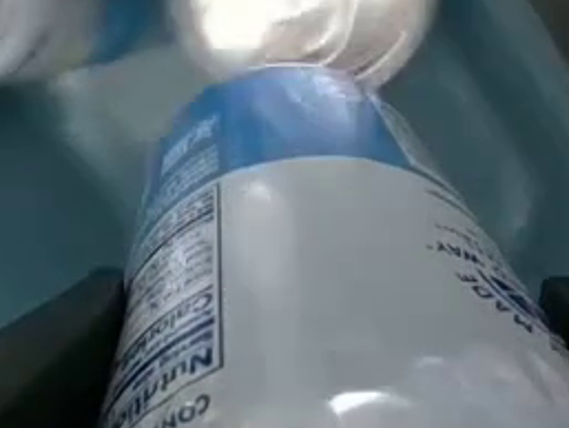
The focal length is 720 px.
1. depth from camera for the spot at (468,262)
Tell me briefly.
8.8 cm.
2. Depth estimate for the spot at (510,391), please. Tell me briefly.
Somewhere near 7.0 cm.
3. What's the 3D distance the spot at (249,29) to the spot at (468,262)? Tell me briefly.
Roughly 9.1 cm in a straight line.
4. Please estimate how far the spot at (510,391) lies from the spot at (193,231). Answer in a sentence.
They're about 4.4 cm apart.
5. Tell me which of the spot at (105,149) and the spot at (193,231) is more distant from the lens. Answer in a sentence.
The spot at (105,149) lies farther out.
